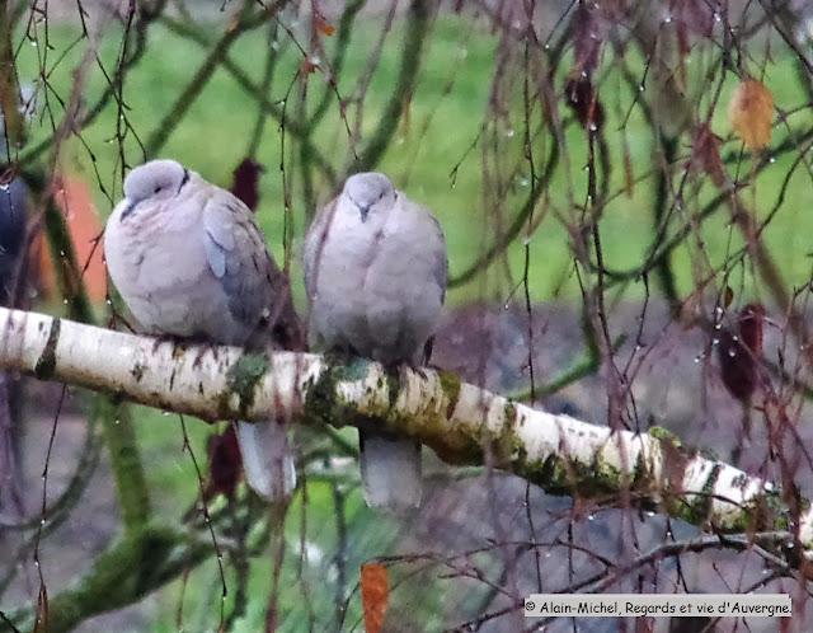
In the real world, how wide is the perched bird at (203, 285)? A rough figure will do. Spell it out.
Answer: Twelve centimetres
real length of the dead leaf at (742, 352)? A rough figure will do. Spell it out.
Answer: Eight centimetres
How much jaw opening does the orange leaf at (751, 113) require? A rough figure will do. Spell it out.
Answer: Three centimetres
Please tell me how long the orange leaf at (751, 113) is. A rough figure will do. Spell it out.
Answer: Five centimetres
the dead leaf at (742, 352), width
A rough figure will do. Spell it out.
Answer: Four centimetres
What's the distance to the perched bird at (203, 285) from the camera position? A rough figure will do. Spell it out.
Answer: One hundred twenty-three centimetres
